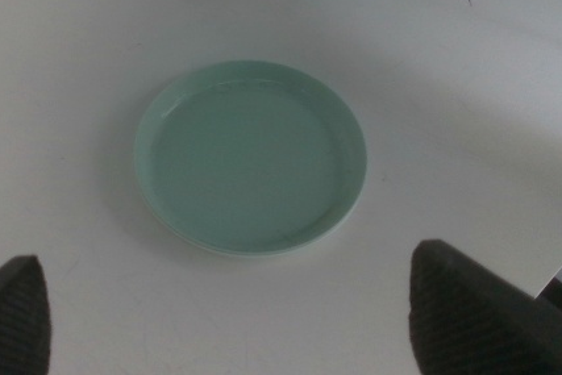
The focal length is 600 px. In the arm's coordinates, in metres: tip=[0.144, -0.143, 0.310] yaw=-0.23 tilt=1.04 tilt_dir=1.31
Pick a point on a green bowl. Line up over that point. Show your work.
Green bowl: pixel (249, 146)
Going straight down, the gripper lands: below the image
Gap right in the image ≈ 0.038 m
Gap up in the image ≈ 0.250 m
Image right, in the arm's axes = (cos(yaw), sin(yaw)) = (cos(-0.23), sin(-0.23)) = (0.974, -0.228)
Image up, in the arm's axes = (-sin(yaw), cos(yaw)) = (0.228, 0.974)
Move = gap right × image right + gap up × image up = 0.038 × (0.974, -0.228) + 0.250 × (0.228, 0.974) = (0.094, 0.235) m
Target = tip + move = (0.144, -0.143) + (0.094, 0.235) = (0.238, 0.092) m
Length of the move = √(0.094² + 0.235²) = 0.253 m
Lined up before moving (within 0.02 m)? 0.253 ≥ 0.02, so no
